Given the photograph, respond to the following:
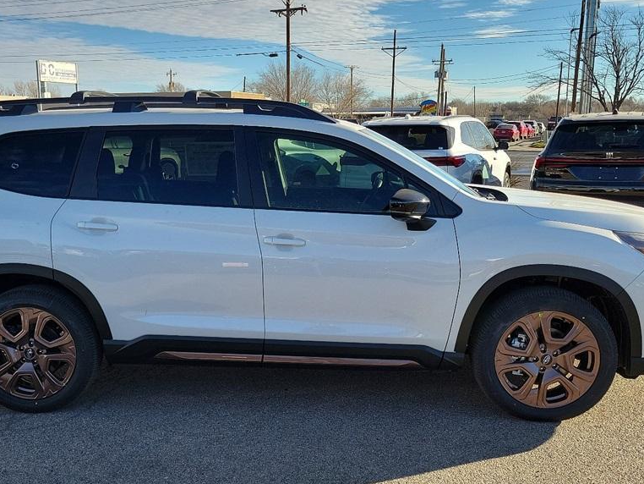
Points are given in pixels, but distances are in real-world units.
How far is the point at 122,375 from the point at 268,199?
184cm

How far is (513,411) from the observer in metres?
3.94

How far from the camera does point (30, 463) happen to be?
340 centimetres

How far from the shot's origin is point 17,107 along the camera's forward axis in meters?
4.17

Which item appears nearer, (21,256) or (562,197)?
(21,256)

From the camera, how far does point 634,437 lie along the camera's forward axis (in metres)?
3.79

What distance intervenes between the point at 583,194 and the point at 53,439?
22.8 ft

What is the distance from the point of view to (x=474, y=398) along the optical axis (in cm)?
433

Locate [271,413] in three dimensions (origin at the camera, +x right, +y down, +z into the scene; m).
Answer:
(-0.31, 1.05, 4.06)

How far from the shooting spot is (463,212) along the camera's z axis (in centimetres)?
387

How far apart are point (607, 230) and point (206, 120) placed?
7.88 feet

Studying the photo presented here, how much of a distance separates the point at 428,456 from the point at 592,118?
21.1ft

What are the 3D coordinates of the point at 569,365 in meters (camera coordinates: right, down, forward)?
(1.41, 0.70, 3.89)

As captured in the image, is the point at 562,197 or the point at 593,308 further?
the point at 562,197

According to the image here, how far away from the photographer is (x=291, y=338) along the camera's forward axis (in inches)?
153

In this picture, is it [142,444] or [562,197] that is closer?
[142,444]

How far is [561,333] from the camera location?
3903mm

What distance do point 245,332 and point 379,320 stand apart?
78cm

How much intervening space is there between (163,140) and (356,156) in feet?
3.82

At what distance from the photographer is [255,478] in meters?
3.29

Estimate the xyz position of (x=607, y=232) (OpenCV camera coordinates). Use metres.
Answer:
(1.60, -0.05, 3.87)
